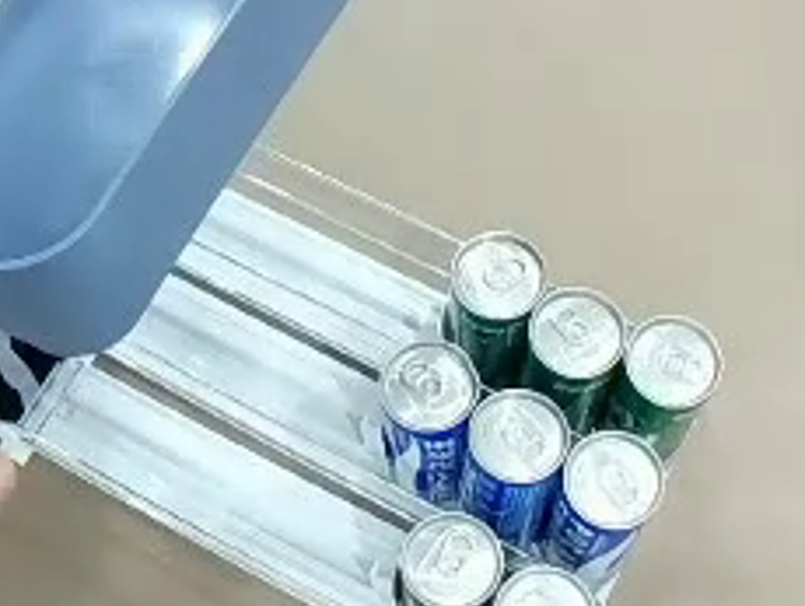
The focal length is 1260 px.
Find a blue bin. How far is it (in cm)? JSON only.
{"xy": [29, 71], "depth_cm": 58.5}
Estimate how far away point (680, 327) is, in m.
0.651
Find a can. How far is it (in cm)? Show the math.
Position in the image: (449, 562)
Endpoints: (402, 563), (492, 591)
Span in the image = sqrt((492 - 402)^2 + (591 - 563)^2) = 94 px
Physical span ≈ 4.8 cm
Distance = focal length * physical span / span in the image = 1260 * 4.8 / 94 = 64.3 cm
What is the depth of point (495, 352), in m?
0.696
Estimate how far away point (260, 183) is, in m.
0.853
